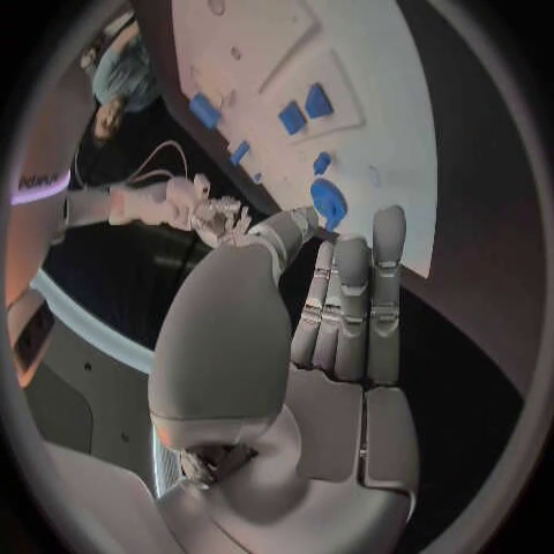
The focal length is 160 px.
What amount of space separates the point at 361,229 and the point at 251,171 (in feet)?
0.96

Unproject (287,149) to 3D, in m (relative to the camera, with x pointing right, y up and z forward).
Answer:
(0.013, 0.147, 0.196)

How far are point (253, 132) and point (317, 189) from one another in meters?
0.13

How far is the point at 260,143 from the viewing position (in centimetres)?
22.8

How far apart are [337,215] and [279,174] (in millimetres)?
137

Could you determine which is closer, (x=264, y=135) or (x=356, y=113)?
(x=356, y=113)

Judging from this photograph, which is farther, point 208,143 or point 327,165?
point 208,143

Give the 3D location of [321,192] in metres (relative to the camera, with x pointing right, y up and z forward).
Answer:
(0.058, 0.092, 0.195)

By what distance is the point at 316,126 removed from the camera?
0.395ft

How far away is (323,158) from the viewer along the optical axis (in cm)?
13.8

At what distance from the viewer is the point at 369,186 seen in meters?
0.14

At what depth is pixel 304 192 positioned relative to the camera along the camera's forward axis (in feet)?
0.87

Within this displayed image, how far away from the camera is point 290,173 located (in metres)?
0.25

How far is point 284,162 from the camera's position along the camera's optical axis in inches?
9.05

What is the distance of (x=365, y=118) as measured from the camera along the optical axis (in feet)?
0.28

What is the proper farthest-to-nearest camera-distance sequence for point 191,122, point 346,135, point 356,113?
1. point 191,122
2. point 346,135
3. point 356,113

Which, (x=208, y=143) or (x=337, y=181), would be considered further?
(x=208, y=143)

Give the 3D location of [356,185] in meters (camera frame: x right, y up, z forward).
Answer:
(0.089, 0.085, 0.155)

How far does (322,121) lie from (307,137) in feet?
0.12

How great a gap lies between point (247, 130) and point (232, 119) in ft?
0.12

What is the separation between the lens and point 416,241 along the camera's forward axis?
5.23 inches

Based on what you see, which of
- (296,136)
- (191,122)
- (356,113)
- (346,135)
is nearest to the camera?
(356,113)

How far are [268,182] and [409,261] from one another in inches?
12.35
